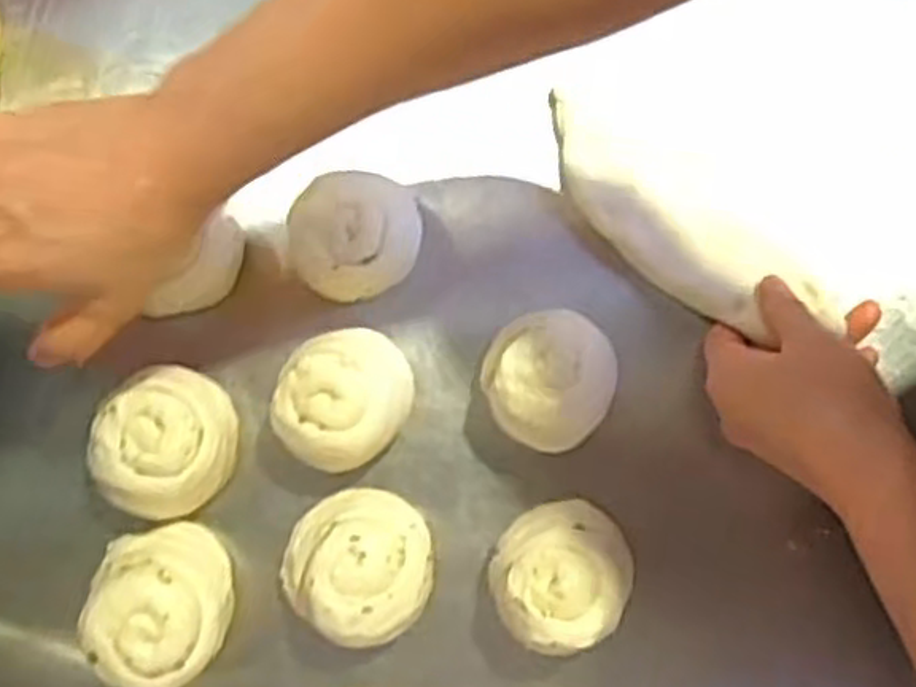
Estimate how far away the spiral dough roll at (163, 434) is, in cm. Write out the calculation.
Edges: (163, 366), (163, 523)
Actual size ≈ 7.4 cm
Size in pixels = 523 - 366 = 157 px
Focal length ≈ 1020 px
Distance = focal length · actual size / size in pixels = 1020 · 7.4 / 157 = 48.1 cm
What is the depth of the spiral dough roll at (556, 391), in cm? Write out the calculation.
Edges: (550, 310), (550, 455)
Actual size ≈ 6.9 cm
Size in pixels = 455 - 310 = 145 px
Distance = focal length · actual size / size in pixels = 1020 · 6.9 / 145 = 48.5 cm
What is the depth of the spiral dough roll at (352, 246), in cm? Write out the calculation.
Edges: (284, 238), (423, 238)
Actual size ≈ 6.9 cm
Size in pixels = 423 - 284 = 139 px
Distance = focal length · actual size / size in pixels = 1020 · 6.9 / 139 = 50.6 cm
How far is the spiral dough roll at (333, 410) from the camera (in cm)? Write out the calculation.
Edges: (343, 328), (343, 475)
Actual size ≈ 6.9 cm
Size in pixels = 475 - 328 = 147 px
Distance = focal length · actual size / size in pixels = 1020 · 6.9 / 147 = 47.9 cm
